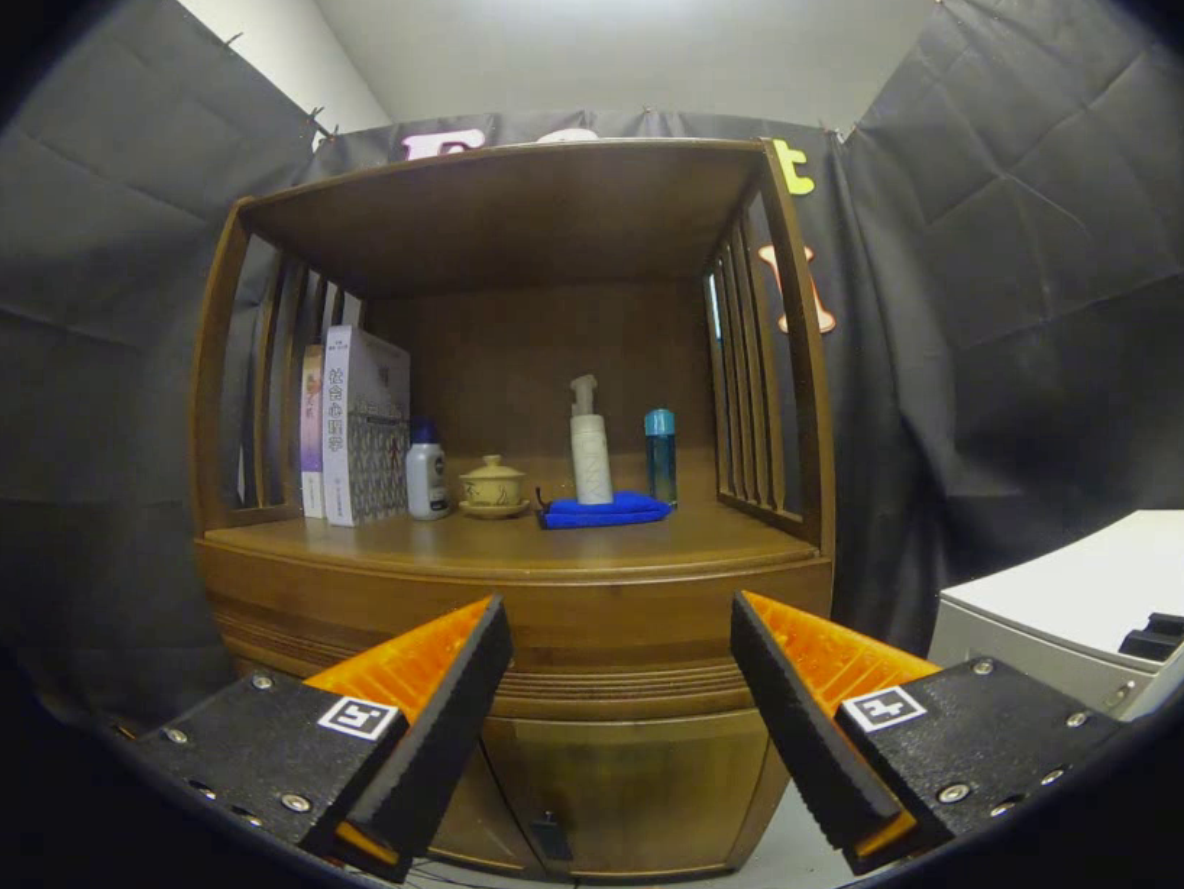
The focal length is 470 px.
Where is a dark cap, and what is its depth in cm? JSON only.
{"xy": [424, 433], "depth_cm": 54.0}
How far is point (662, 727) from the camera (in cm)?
26.8
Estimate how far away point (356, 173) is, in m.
0.358
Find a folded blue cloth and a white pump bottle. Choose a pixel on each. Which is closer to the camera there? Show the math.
Folded blue cloth: at (604, 511), depth ≈ 49.1 cm
White pump bottle: at (591, 446), depth ≈ 58.2 cm
Comparison: 49.1 < 58.2
Closer to the camera: folded blue cloth
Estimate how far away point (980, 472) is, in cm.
77.5
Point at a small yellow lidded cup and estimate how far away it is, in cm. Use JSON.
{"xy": [491, 490], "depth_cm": 53.4}
